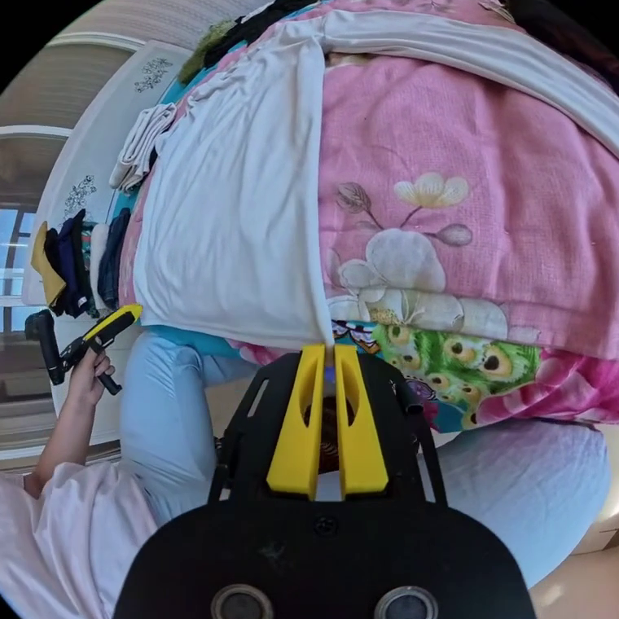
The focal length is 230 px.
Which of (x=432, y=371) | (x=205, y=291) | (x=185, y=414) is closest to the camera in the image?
(x=432, y=371)

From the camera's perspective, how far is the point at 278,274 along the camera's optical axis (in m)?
0.209

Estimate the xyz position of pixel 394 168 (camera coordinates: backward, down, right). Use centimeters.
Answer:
(-14.9, -10.7, 6.1)

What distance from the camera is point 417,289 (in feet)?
0.502

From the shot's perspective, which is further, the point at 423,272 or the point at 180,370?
the point at 180,370

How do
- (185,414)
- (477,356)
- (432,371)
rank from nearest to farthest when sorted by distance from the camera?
(477,356) < (432,371) < (185,414)

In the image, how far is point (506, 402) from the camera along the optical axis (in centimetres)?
13.4

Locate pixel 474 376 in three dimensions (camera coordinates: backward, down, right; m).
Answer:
(-0.146, 0.048, 0.129)

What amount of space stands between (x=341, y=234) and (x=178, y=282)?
0.971ft

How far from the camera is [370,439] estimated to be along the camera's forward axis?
64 mm

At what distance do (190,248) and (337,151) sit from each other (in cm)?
25.3

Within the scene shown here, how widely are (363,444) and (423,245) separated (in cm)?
13.1

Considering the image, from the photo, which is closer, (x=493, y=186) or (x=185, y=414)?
(x=493, y=186)

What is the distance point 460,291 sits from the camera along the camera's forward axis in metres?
0.134

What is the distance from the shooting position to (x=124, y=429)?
361mm

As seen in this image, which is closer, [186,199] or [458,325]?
[458,325]

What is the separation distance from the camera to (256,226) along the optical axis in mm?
226

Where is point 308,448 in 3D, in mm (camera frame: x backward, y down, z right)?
(-63, 43, -1)

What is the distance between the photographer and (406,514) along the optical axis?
0.037 meters

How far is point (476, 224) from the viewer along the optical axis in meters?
0.121

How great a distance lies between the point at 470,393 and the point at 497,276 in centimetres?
10.5

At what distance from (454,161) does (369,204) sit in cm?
7.2

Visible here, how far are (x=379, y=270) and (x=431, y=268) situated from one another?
37 mm
